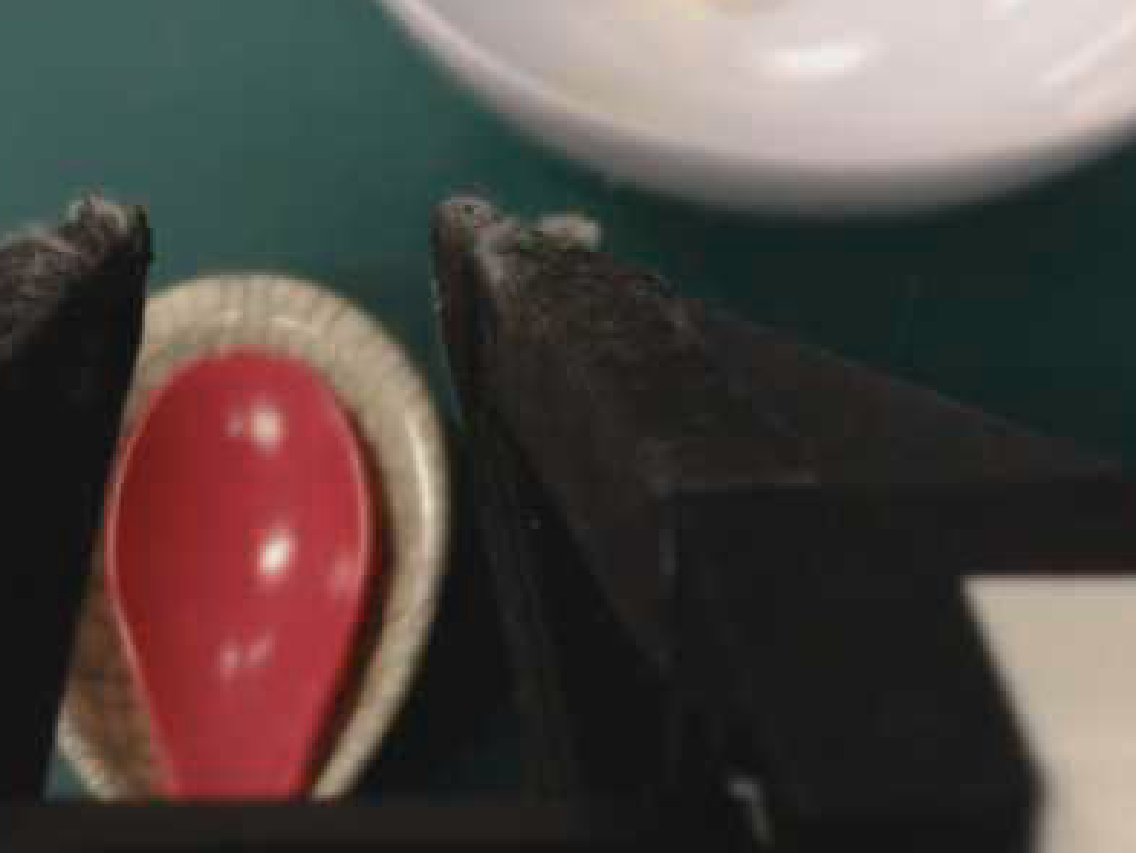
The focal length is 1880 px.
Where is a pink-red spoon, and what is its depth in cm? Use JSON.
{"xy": [241, 504], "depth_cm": 27.1}
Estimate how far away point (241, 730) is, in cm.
25.0
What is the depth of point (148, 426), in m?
0.276
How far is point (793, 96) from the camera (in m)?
0.314
